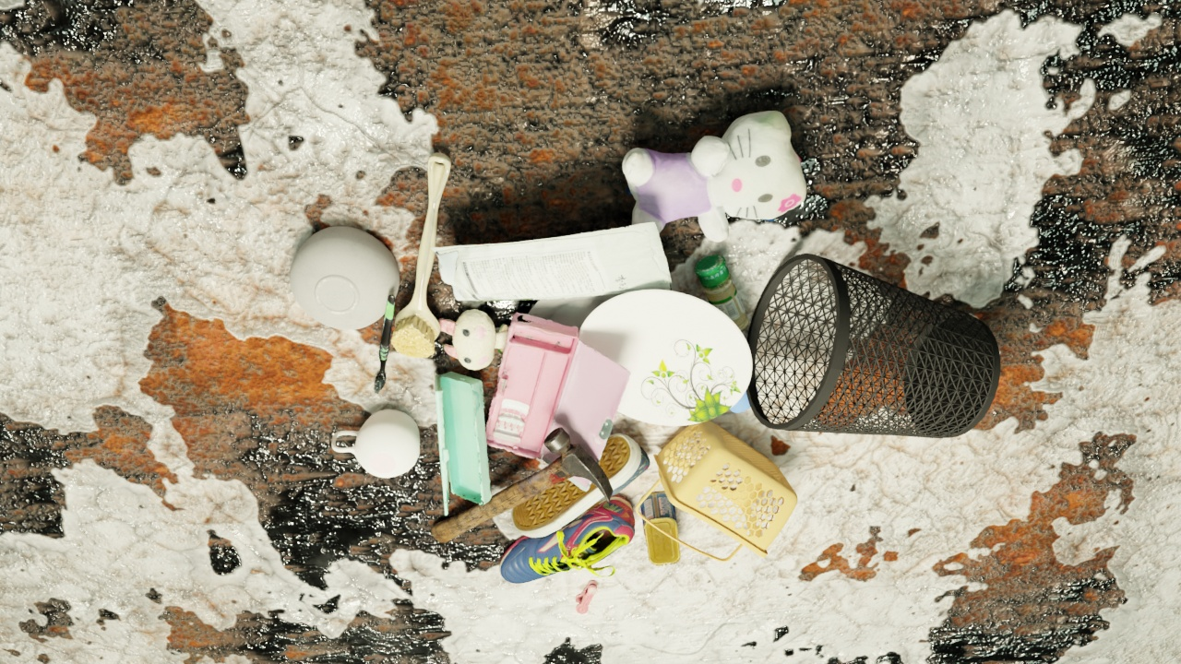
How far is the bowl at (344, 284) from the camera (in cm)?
106.1
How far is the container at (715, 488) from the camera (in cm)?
120.9
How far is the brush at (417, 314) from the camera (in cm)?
105.2
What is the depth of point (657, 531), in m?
1.26
